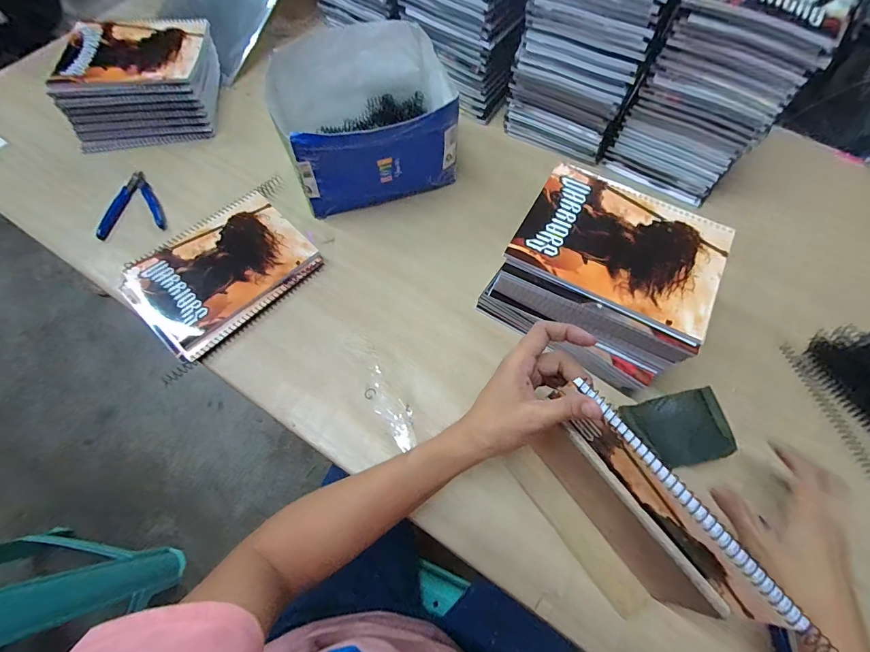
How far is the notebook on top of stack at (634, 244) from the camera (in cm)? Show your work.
Edges: (533, 203), (718, 290)
Physical span across the view ≈ 20.6 cm
Span in the image = sqrt((718 - 533)^2 + (290 - 203)^2) = 204 px
Focal length ≈ 390 px
Depth = focal length * physical span / span in the image = 390 * 20.6 / 204 = 39.4 cm
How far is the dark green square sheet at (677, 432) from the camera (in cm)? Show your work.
Edges: (631, 431), (722, 409)
Physical span across the view ≈ 9.8 cm
Span in the image = sqrt((722 - 631)^2 + (431 - 409)^2) = 94 px
Depth = focal length * physical span / span in the image = 390 * 9.8 / 94 = 40.7 cm
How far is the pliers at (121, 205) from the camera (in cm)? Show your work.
Edges: (96, 227), (167, 227)
Physical span across the view ≈ 9.9 cm
Span in the image = 167 - 96 = 71 px
Depth = focal length * physical span / span in the image = 390 * 9.9 / 71 = 54.4 cm
